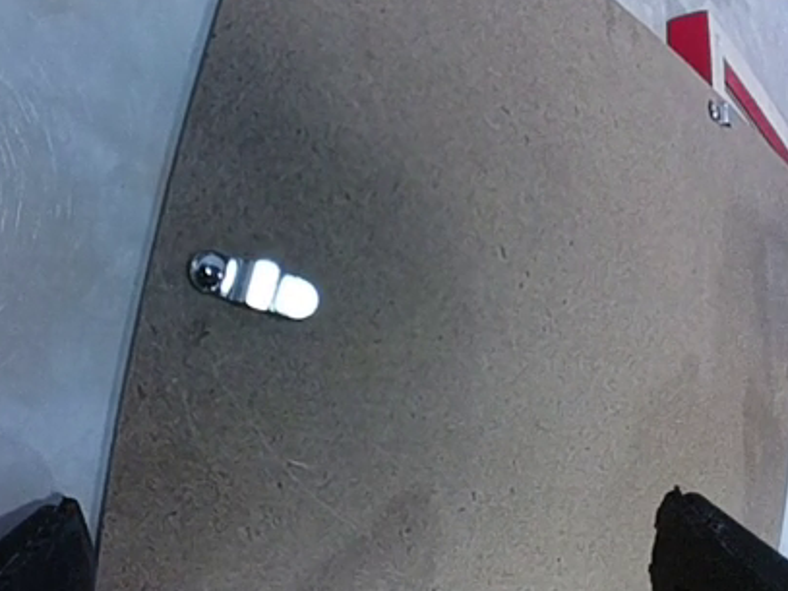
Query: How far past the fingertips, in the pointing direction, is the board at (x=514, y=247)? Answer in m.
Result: ~0.077m
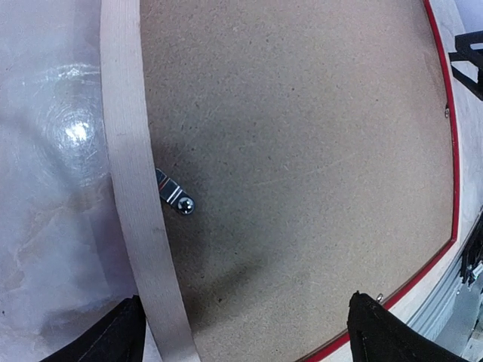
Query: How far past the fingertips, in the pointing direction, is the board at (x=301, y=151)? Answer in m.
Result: ~0.071m
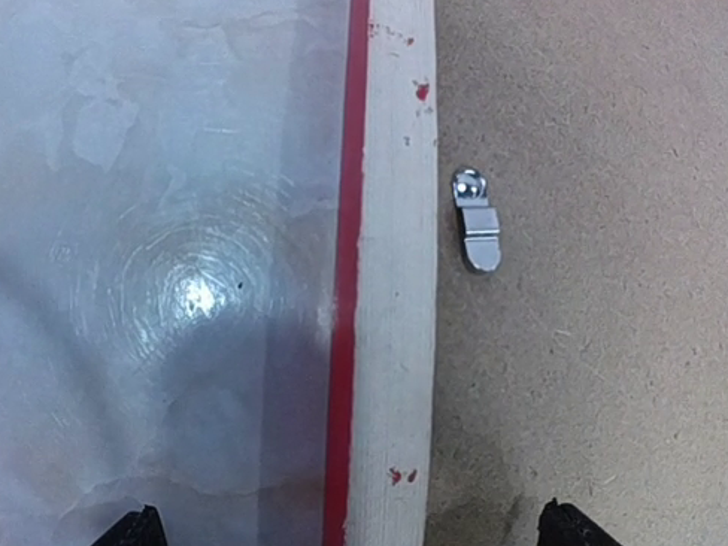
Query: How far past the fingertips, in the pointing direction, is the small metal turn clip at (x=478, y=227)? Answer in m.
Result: ~0.041m
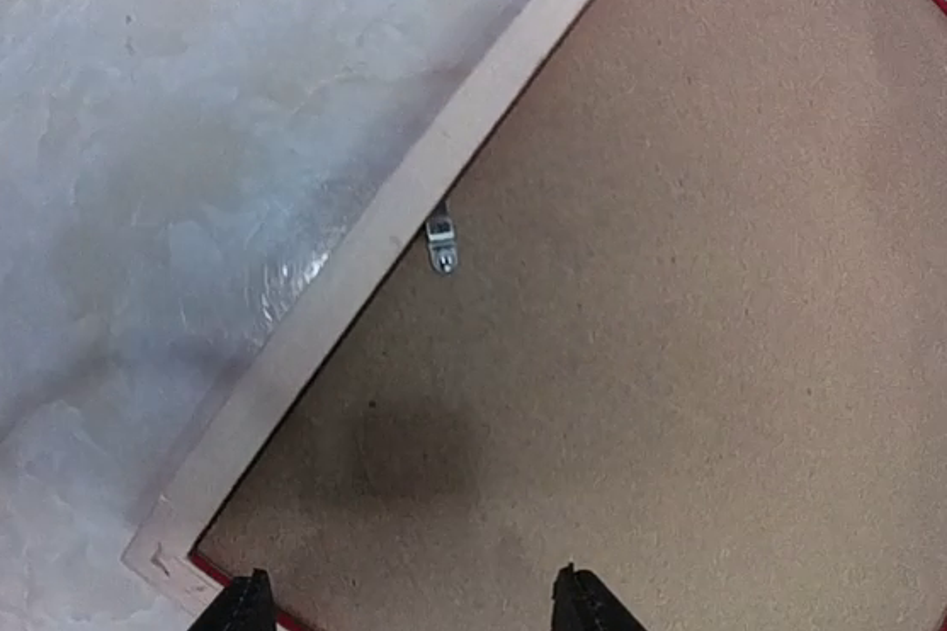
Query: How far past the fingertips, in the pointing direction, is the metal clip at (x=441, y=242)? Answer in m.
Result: ~0.106m
